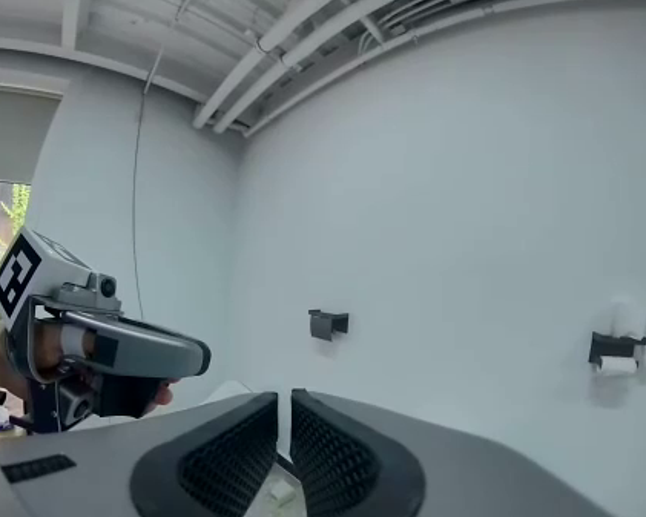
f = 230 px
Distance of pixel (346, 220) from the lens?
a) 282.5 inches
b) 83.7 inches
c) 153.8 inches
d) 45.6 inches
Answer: d
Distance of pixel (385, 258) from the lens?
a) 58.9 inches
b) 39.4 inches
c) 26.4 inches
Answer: b
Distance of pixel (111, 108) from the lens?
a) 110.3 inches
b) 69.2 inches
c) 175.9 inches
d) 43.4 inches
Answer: d
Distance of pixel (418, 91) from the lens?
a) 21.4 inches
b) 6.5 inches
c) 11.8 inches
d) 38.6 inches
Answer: d
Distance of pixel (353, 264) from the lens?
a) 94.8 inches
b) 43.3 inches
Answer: b
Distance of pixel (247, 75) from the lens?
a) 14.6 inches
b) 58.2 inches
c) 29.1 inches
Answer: b
